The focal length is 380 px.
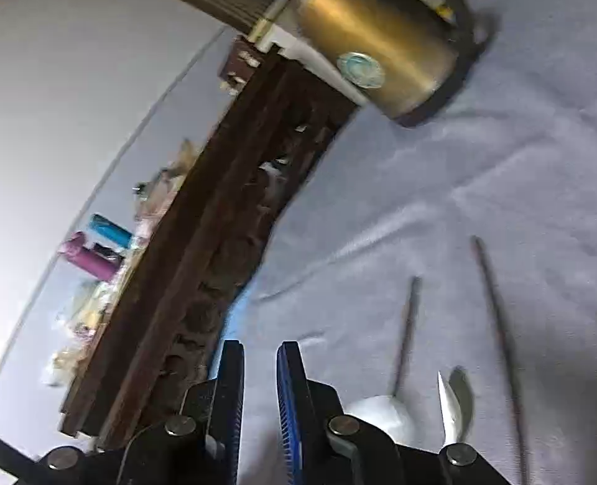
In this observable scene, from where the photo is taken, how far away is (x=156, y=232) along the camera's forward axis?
0.637 metres

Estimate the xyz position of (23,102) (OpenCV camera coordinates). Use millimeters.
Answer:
(-1396, -744, 1503)

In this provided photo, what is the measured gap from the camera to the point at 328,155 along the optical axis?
0.695m

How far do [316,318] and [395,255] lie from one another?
12.5cm

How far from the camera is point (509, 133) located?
0.943 feet

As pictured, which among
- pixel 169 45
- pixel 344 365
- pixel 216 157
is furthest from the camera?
pixel 169 45

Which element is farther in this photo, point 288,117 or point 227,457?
point 288,117

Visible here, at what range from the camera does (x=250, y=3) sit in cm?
256.7

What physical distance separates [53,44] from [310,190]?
6.689 feet

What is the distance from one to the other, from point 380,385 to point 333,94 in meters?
0.876

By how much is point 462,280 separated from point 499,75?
8.96 inches

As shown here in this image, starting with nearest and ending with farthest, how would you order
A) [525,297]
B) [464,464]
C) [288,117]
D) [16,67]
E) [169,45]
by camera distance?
1. [464,464]
2. [525,297]
3. [288,117]
4. [16,67]
5. [169,45]

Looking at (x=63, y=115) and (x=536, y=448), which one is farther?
(x=63, y=115)

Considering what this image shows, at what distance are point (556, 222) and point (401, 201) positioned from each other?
200mm

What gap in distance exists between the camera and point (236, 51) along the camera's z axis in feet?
4.764

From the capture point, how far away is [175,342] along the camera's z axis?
617mm

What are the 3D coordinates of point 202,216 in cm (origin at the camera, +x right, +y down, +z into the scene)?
(-17.7, -4.8, 69.4)

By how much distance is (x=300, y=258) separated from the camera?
55.7 centimetres

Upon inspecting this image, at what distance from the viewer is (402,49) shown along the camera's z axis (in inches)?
15.03

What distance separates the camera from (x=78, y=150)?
1615 millimetres

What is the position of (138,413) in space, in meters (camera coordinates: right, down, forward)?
(-0.254, 0.280, 0.539)

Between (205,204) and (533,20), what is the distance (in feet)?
2.020

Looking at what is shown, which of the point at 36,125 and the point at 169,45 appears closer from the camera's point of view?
the point at 36,125
